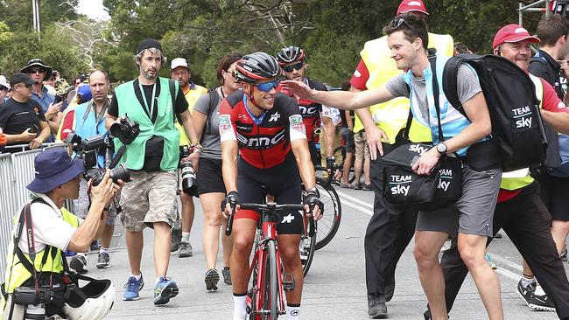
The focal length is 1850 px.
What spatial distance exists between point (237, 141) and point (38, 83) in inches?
534

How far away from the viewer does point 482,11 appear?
43.3 m

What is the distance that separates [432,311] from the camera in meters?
11.8

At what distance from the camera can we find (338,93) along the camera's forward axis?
41.8ft

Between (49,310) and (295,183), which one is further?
(295,183)

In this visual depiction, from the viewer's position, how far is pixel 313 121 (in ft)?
60.2

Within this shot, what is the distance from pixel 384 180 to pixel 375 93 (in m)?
0.97

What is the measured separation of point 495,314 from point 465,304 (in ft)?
11.9

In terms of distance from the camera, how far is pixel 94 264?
65.9ft

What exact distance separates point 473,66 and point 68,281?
2.76m

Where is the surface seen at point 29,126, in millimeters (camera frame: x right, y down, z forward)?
(-3264, -431, 23698)

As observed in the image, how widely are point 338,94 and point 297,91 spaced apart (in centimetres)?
36

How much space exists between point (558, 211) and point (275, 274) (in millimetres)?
4166

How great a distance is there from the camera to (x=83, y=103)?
21.4 m

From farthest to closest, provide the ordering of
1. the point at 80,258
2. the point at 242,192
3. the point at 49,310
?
the point at 80,258 → the point at 242,192 → the point at 49,310

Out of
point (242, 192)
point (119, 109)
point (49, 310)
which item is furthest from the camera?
point (119, 109)

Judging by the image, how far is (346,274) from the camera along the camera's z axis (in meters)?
17.8

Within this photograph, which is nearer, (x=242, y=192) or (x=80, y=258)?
(x=242, y=192)

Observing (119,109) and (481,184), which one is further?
(119,109)

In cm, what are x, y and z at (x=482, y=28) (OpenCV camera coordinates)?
(463, -307, 4322)

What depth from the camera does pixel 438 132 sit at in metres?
11.3

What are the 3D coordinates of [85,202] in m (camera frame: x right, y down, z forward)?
(-2.27, 0.48, 21.10)

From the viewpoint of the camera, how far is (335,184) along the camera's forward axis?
36.6 meters
